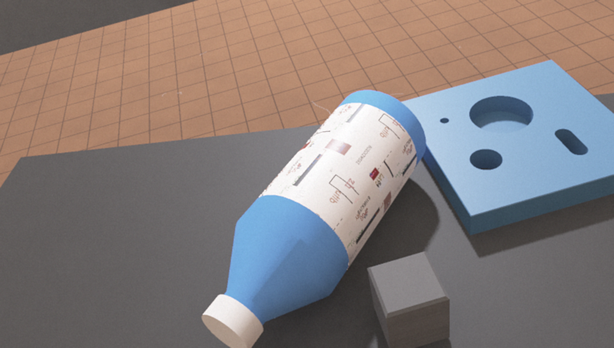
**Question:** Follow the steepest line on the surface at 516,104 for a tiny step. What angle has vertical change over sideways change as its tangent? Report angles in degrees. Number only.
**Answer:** 90

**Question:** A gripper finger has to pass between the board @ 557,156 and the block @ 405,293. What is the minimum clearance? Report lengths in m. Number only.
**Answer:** 0.05

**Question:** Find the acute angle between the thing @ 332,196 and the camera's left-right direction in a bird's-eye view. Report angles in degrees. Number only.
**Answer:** 57

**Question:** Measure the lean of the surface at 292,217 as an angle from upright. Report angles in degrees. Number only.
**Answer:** 72

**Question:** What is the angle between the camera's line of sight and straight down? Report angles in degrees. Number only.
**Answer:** 48

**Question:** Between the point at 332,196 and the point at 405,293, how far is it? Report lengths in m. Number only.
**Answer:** 0.06

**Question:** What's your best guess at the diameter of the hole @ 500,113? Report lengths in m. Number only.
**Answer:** 0.04

